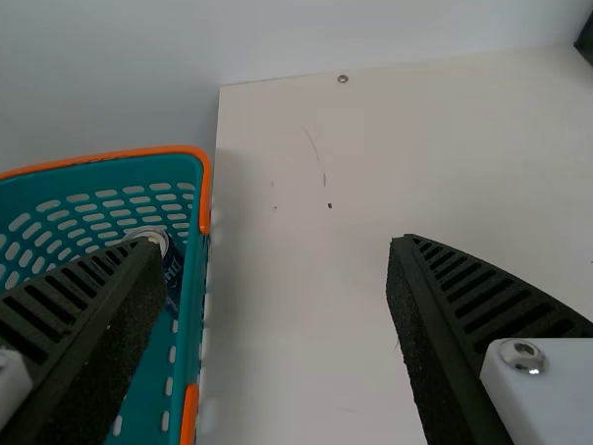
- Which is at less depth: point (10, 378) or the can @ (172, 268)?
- point (10, 378)
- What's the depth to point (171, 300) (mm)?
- about 426 mm
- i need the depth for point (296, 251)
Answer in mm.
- about 380 mm
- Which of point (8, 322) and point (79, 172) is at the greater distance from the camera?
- point (79, 172)
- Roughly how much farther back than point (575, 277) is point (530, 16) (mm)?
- about 131 mm
